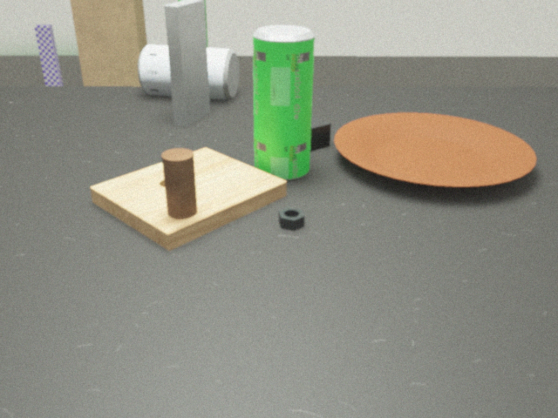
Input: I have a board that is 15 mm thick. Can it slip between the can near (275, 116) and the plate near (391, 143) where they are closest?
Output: yes
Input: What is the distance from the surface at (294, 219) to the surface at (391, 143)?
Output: 212 mm
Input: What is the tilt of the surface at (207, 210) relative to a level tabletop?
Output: 1°
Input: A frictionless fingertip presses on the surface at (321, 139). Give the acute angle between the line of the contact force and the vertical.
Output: 90°
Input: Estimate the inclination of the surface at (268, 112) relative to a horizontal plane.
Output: 90°
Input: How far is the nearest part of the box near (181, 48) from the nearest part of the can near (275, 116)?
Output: 138 mm
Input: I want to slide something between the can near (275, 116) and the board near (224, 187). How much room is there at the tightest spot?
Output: 7 mm
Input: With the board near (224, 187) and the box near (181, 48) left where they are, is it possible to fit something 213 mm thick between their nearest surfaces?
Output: no
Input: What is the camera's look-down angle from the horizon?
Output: 28°
